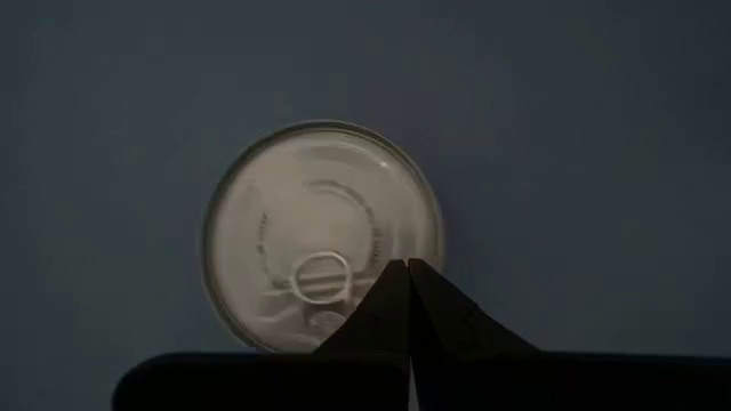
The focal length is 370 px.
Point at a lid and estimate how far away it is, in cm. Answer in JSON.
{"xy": [323, 210], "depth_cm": 12.6}
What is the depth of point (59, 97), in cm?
19.8
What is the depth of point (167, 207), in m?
0.18
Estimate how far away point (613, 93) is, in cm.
16.2
